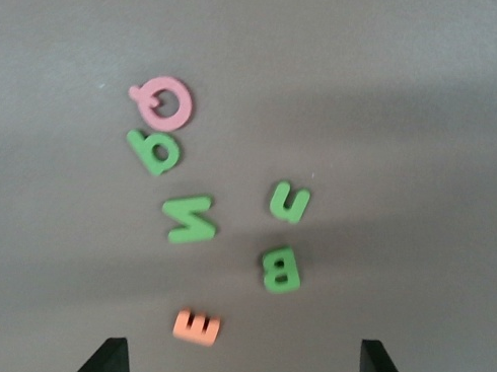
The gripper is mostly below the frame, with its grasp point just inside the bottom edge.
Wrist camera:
Along the hand's own axes, what displacement gets it to the green letter at (181,209)?

4.9 cm left, 5.6 cm up and 10.6 cm forward

